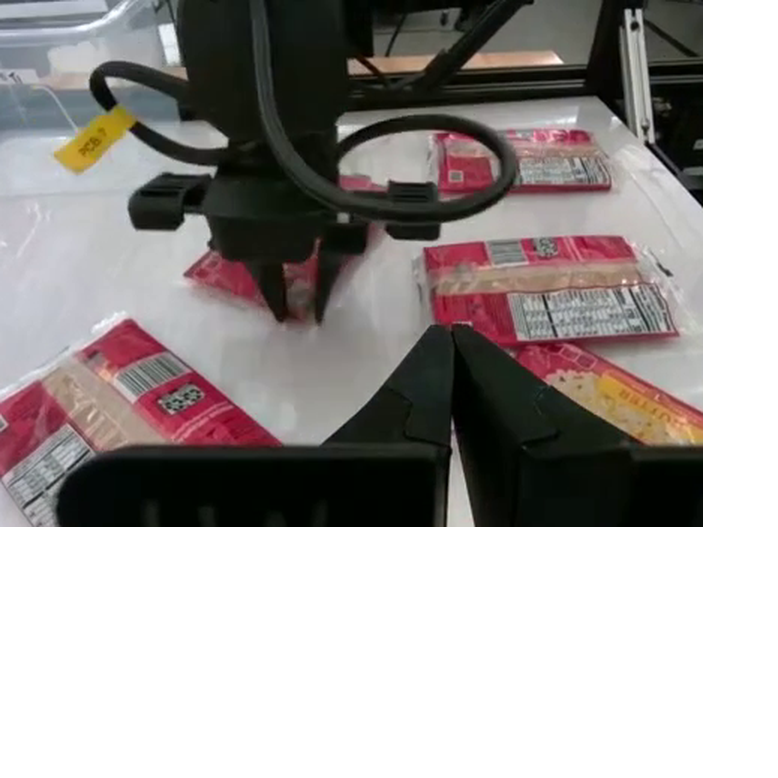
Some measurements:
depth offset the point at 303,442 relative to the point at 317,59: 0.099 metres.
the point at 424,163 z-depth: 0.485 metres.
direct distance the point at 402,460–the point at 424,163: 0.470 metres.
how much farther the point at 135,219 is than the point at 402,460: 0.251 metres.
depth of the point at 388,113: 0.572 metres.
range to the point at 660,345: 0.294 metres.
